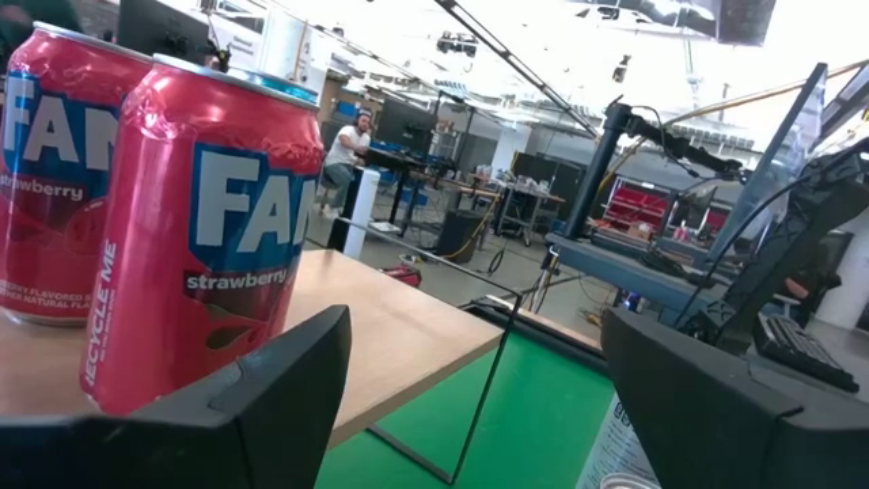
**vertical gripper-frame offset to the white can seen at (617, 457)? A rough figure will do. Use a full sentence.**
In the wrist view, the vertical jog that puts the tool tip in line with the white can seen at (617, 457) is 5 inches down.

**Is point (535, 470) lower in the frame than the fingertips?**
Yes.

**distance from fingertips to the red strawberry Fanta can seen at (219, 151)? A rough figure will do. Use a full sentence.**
The straight-line distance between the gripper tips and the red strawberry Fanta can seen at (219, 151) is 4 inches.

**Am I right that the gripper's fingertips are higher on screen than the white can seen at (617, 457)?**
Yes.

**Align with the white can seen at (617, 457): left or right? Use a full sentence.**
To center on the white can seen at (617, 457), the arm must translate right.

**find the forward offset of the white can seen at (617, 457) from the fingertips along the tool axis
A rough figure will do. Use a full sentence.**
In the gripper's forward direction, the gap from the tips to the white can seen at (617, 457) measures 3 inches.

